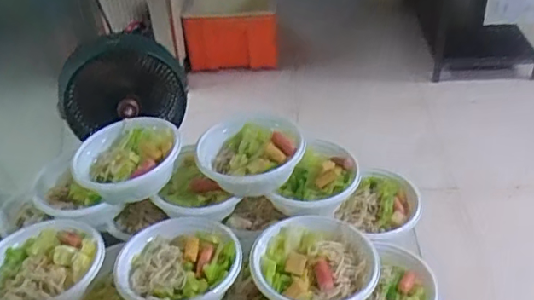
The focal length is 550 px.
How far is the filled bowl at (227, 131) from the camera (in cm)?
85.2
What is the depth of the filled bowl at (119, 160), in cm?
82.5
